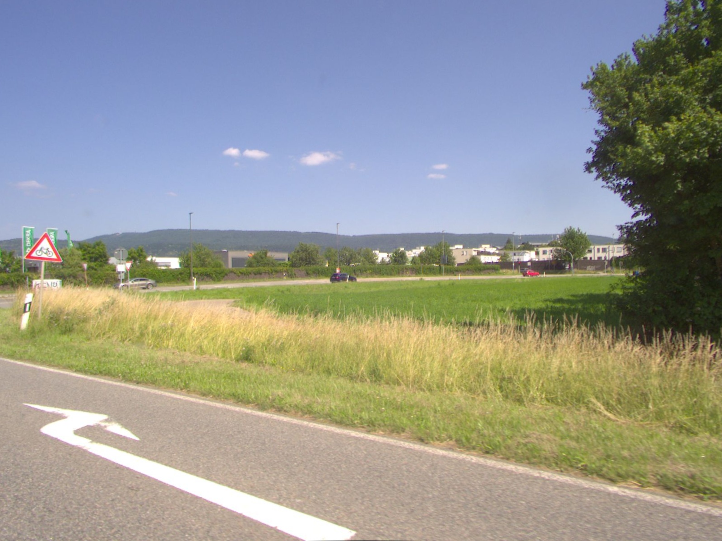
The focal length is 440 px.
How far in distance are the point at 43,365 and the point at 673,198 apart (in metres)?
12.3

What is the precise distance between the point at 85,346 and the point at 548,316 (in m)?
19.4

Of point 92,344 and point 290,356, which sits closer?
point 290,356

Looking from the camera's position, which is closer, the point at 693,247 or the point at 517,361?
the point at 517,361

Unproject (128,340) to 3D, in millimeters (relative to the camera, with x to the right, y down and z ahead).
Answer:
(-5583, 1625, 10597)

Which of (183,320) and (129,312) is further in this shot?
(129,312)

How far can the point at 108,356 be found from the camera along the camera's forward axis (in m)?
8.43

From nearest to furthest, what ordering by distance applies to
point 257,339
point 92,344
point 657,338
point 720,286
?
point 257,339 < point 92,344 < point 720,286 < point 657,338

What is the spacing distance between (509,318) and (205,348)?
15659 mm

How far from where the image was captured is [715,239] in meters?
10.7

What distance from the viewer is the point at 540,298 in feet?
116

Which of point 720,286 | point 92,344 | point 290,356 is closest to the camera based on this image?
point 290,356

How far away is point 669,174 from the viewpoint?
9.16m

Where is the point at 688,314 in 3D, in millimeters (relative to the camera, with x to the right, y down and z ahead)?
(7787, 1000, 10500)

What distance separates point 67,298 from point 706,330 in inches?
740

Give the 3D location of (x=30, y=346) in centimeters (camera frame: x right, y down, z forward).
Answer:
(-716, 159, 955)

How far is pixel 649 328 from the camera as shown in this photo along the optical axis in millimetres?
11818

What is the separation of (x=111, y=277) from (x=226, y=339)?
189ft

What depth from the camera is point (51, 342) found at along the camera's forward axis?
33.2ft

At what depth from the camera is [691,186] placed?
9.17m

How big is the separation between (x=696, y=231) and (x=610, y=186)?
226 cm

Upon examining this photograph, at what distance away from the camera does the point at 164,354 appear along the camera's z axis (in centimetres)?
879

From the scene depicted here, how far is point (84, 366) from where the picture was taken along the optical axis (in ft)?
24.7
